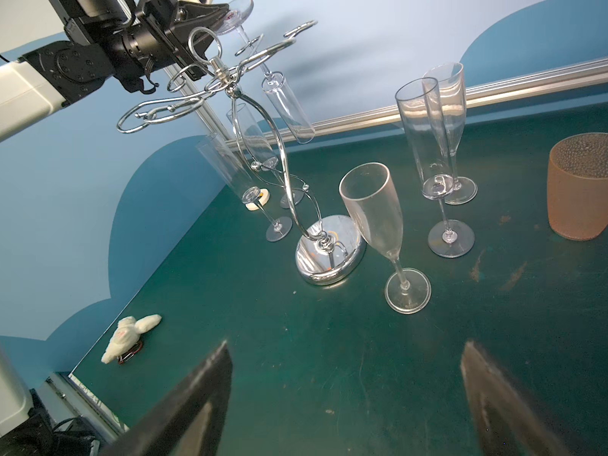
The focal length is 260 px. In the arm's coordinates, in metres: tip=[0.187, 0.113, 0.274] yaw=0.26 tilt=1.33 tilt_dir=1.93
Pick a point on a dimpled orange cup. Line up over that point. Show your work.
Dimpled orange cup: at (596, 162)
Where the gripper would land: (437, 454)
Offset right in the picture ≈ 0.270 m
Offset up in the picture ≈ 0.229 m
Picture right, in the arm's axes = (cos(yaw), sin(yaw)) = (cos(0.26), sin(0.26)) = (0.966, 0.257)
Picture up, in the arm's axes = (-sin(yaw), cos(yaw)) = (-0.257, 0.966)
Move = offset right × picture right + offset up × picture up = 0.270 × (0.966, 0.257) + 0.229 × (-0.257, 0.966) = (0.202, 0.291) m
Goal = tip + move = (0.187, 0.113) + (0.202, 0.291) = (0.389, 0.404) m
Distance to move = √(0.202² + 0.291²) = 0.354 m
Lined up to begin with (within 0.02 m)? 0.354 ≥ 0.02, so no
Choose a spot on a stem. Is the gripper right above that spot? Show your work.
Stem: at (401, 274)
Where the gripper would land: (437, 454)
Offset right in the picture ≈ 0.005 m, ignoring height (the point only appears left of the landing spot because of the viewpoint)
Offset up in the picture ≈ 0.182 m
Picture right, in the arm's axes = (cos(yaw), sin(yaw)) = (cos(0.26), sin(0.26)) = (0.966, 0.257)
Picture up, in the arm's axes = (-sin(yaw), cos(yaw)) = (-0.257, 0.966)
Move = offset right × picture right + offset up × picture up = 0.005 × (0.966, 0.257) + 0.182 × (-0.257, 0.966) = (-0.042, 0.177) m
Goal = tip + move = (0.187, 0.113) + (-0.042, 0.177) = (0.145, 0.290) m
Distance to move = √((-0.042)² + 0.177²) = 0.182 m
Lined up (within 0.02 m)? 0.182 ≥ 0.02, so no
